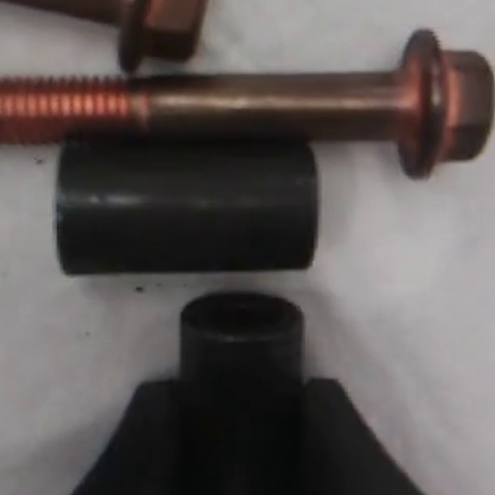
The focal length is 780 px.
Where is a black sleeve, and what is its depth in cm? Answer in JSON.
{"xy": [184, 204], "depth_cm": 10.2}
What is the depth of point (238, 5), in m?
0.113
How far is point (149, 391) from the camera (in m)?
0.111
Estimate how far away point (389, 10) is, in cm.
11.6
